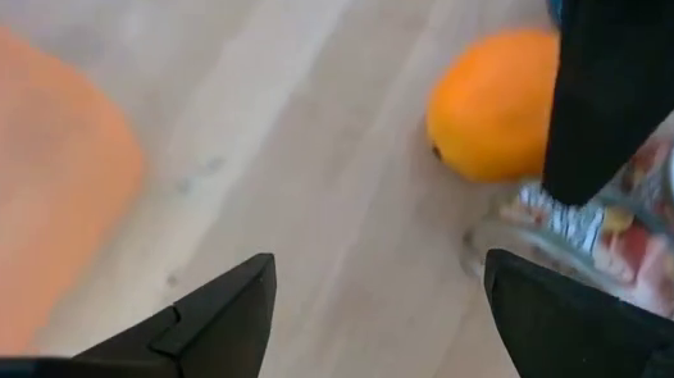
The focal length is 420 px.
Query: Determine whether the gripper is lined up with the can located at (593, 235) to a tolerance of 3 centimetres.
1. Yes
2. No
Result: 2. No
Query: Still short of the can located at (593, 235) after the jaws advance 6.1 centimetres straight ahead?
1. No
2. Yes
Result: 1. No
